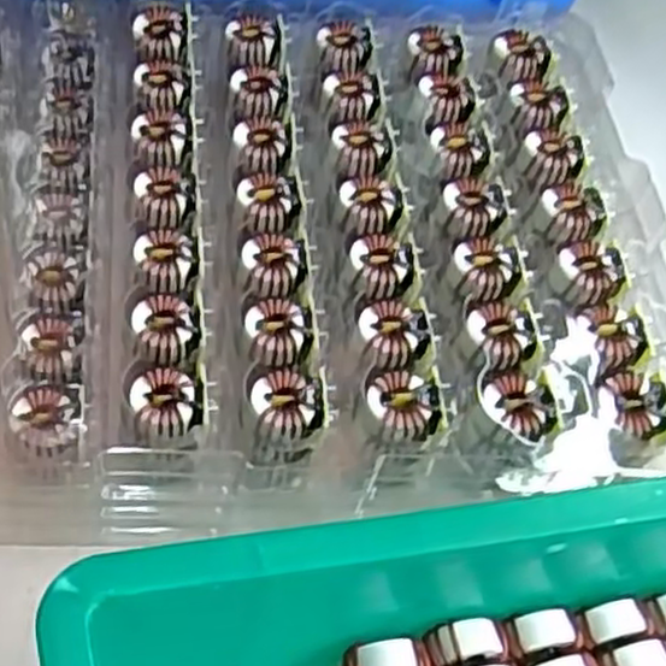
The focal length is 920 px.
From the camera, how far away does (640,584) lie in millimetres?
309

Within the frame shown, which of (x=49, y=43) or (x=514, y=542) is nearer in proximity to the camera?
(x=514, y=542)

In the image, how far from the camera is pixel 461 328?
1.148 ft

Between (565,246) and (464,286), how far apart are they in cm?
5.0

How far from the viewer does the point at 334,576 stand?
246mm

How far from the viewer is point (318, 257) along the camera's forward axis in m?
0.36

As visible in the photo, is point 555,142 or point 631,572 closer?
point 631,572

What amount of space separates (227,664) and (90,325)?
131mm

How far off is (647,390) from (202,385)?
0.16 meters

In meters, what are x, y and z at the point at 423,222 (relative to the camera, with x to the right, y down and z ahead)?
(0.034, -0.042, 0.379)

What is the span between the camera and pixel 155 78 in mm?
402

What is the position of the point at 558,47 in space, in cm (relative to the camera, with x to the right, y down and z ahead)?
(10.2, -13.0, 47.7)

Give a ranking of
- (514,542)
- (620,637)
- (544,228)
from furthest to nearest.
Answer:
1. (544,228)
2. (620,637)
3. (514,542)

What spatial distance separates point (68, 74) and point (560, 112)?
0.22m

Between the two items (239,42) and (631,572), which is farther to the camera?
(239,42)

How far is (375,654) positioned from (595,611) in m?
0.08

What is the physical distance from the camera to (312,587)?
248mm

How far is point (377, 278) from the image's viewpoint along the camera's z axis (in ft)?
1.17

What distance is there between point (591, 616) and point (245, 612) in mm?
121

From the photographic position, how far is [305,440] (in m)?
0.31

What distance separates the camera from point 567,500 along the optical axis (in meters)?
0.27

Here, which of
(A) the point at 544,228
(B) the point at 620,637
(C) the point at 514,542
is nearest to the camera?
(C) the point at 514,542

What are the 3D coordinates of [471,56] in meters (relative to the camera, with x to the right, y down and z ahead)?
(0.060, -0.123, 0.457)
